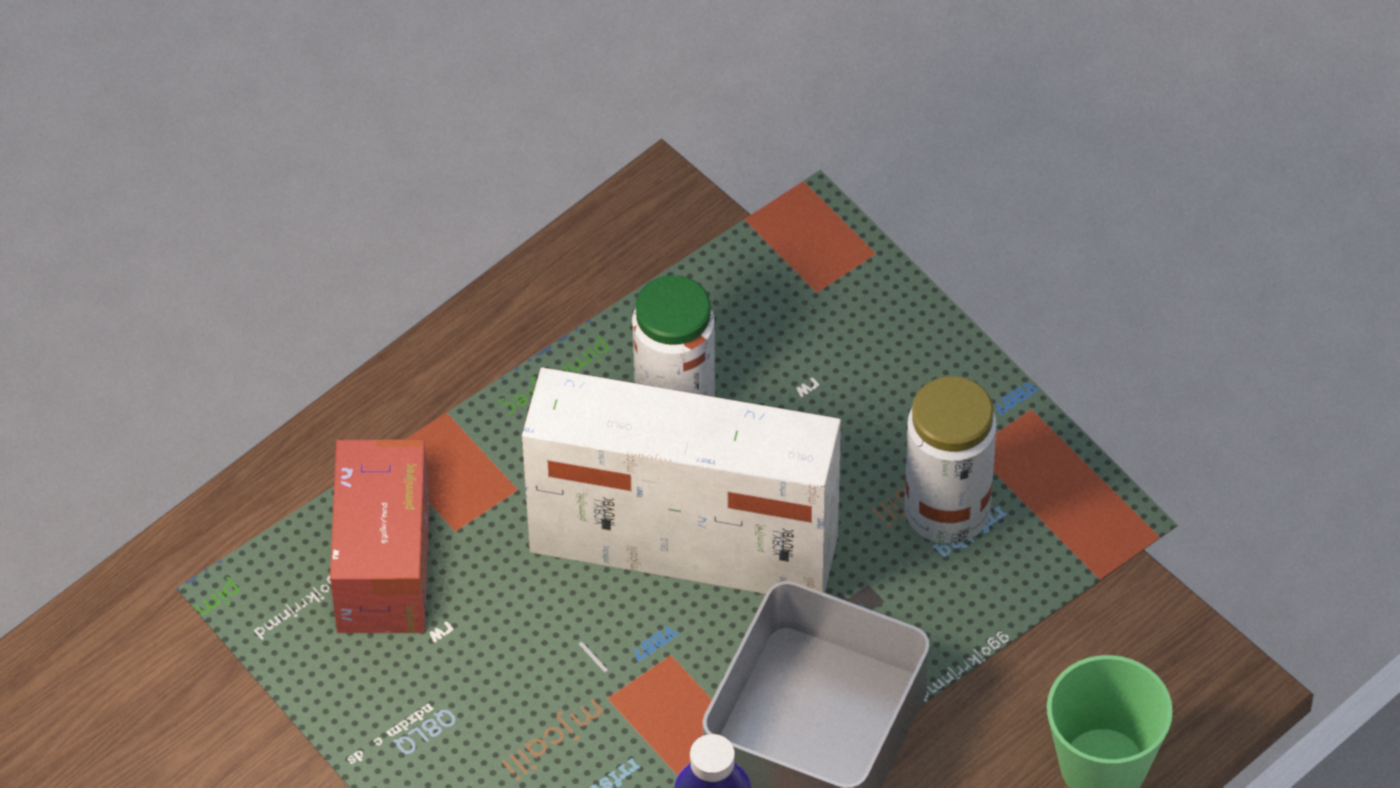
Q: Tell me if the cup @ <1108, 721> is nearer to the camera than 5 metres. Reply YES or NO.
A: YES
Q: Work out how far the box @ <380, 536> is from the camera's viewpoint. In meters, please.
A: 3.9 metres
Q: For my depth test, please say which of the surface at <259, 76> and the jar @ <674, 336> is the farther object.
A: the surface at <259, 76>
